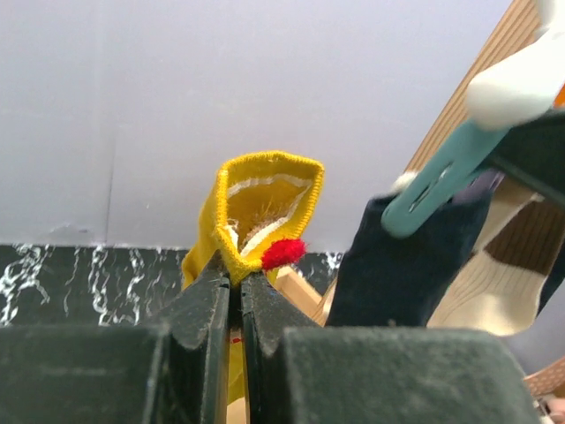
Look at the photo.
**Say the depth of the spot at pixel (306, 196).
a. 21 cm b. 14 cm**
b

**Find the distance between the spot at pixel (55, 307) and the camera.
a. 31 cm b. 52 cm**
b

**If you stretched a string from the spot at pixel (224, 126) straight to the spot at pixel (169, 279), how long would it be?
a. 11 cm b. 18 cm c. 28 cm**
c

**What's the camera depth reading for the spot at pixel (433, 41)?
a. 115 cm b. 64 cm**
b

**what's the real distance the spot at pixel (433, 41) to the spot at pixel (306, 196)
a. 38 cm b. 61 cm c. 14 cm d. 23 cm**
b

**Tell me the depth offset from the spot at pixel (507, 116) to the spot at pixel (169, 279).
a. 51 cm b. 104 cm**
a

